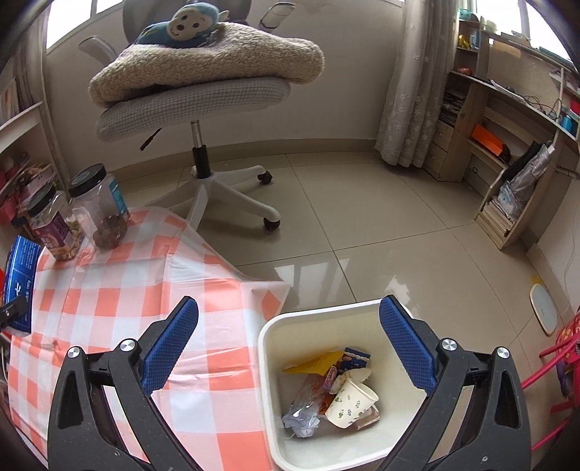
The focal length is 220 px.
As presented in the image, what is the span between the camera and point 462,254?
737mm

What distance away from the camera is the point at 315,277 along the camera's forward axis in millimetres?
662

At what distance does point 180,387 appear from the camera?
0.209 m

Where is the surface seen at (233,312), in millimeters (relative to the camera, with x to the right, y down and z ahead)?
(-79, 106, 295)

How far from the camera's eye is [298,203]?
0.914 metres

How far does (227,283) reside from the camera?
32.8 cm

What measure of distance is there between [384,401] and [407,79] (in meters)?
1.269

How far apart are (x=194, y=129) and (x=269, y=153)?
0.660 metres

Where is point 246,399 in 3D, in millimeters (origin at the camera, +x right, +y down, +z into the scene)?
(-51, 192, 210)

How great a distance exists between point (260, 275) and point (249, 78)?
20.89 inches

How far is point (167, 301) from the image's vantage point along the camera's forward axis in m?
0.291

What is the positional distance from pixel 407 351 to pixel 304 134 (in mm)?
1306

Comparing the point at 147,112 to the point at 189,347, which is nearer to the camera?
the point at 189,347

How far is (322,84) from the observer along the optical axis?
1.008 m

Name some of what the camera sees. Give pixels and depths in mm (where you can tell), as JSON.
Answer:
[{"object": "white bin", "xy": [266, 347], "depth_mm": 265}, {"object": "cloth", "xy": [120, 290], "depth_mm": 298}, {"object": "paper cup", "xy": [349, 402], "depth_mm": 292}, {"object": "office chair", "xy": [195, 104], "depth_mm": 352}, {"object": "monkey plush", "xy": [181, 25]}, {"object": "folded blanket", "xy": [206, 69], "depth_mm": 325}]

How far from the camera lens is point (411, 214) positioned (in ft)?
2.960

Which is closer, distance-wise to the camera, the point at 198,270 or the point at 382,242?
the point at 198,270

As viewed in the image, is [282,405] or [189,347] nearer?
[189,347]
